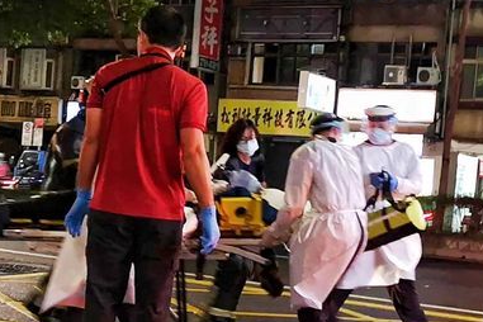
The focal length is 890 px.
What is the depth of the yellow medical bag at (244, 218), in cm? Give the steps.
Edges: (219, 224), (266, 224)
True size ≈ 33.9 cm
Size in the image = 266 - 219 = 47 px
Depth = focal length × true size / size in the image = 890 × 33.9 / 47 = 641.9 cm
